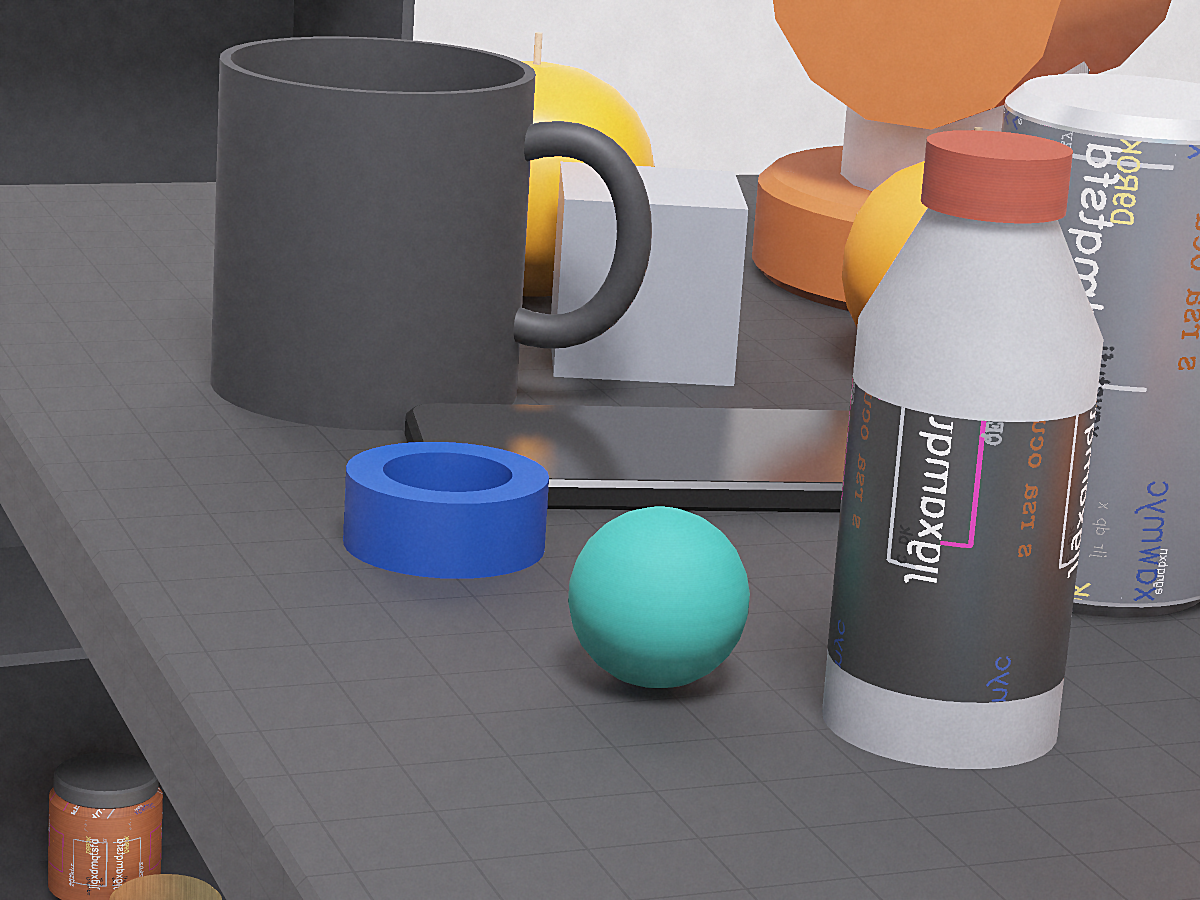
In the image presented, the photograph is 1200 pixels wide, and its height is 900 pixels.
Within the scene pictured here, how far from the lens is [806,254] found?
1.016 metres

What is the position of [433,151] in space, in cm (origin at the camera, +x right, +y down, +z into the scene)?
(-4.5, -8.1, 82.8)

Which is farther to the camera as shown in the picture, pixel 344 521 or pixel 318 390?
pixel 318 390

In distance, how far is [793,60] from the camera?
3.563 meters

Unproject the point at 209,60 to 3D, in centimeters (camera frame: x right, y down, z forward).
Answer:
(-29.4, -29.4, 230.3)

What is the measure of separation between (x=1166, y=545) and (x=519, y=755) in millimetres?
186

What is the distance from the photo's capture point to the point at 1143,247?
70.8 cm

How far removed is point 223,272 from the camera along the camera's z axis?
859mm

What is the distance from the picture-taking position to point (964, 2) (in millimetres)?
976

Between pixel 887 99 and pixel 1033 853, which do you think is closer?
pixel 1033 853

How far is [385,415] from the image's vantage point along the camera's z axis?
2.778 feet

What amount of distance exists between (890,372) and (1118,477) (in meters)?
0.120

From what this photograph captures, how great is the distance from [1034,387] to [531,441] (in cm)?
22.7

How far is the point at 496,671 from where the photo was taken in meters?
0.677

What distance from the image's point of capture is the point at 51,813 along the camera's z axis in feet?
7.727

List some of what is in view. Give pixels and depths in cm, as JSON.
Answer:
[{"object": "phone", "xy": [659, 453], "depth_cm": 81.6}, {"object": "bottle", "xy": [966, 468], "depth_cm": 62.2}]

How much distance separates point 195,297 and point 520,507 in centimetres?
26.9

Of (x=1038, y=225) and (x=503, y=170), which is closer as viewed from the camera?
(x=1038, y=225)
